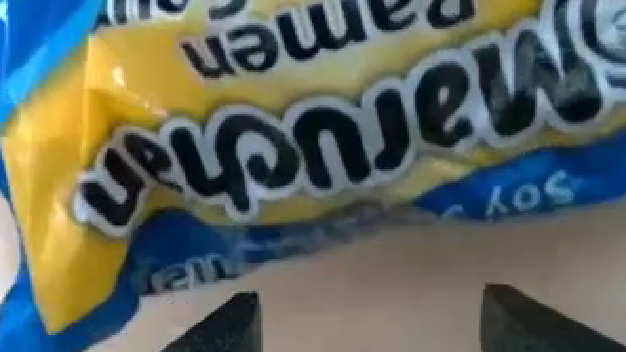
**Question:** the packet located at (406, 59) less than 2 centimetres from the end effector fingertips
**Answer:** No.

